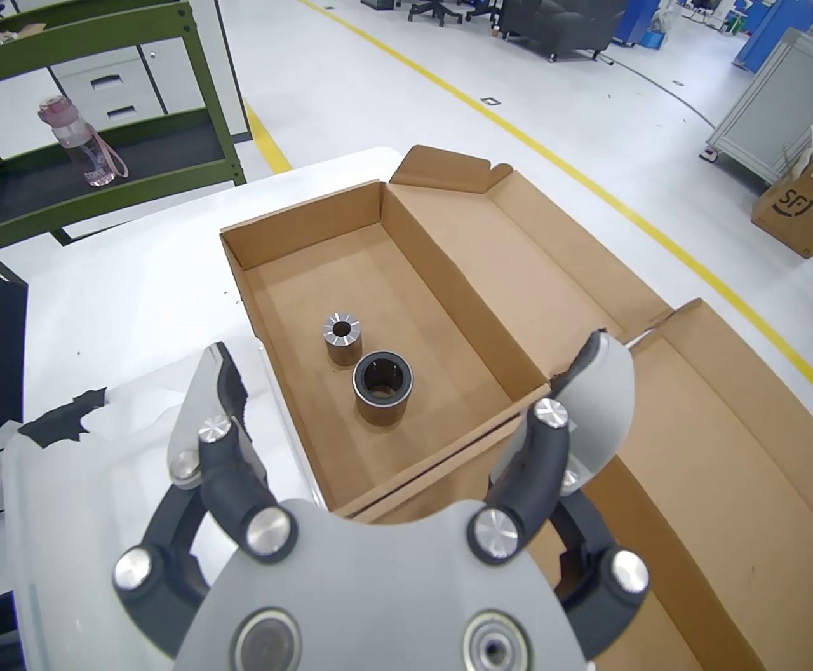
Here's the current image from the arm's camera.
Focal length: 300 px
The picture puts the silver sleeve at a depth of 29.0 centimetres.
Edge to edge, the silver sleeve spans 3.5 centimetres.
